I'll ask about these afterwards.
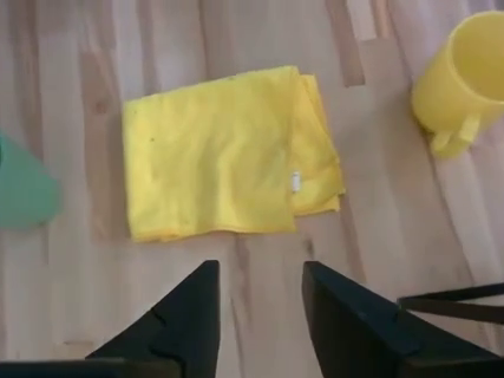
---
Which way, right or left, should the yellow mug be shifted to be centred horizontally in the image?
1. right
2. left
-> 2. left
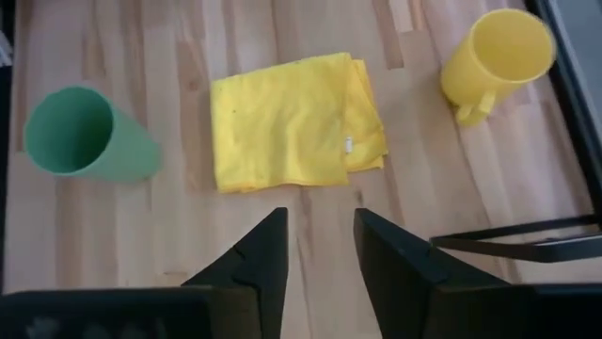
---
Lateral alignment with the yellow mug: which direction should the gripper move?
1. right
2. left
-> 1. right
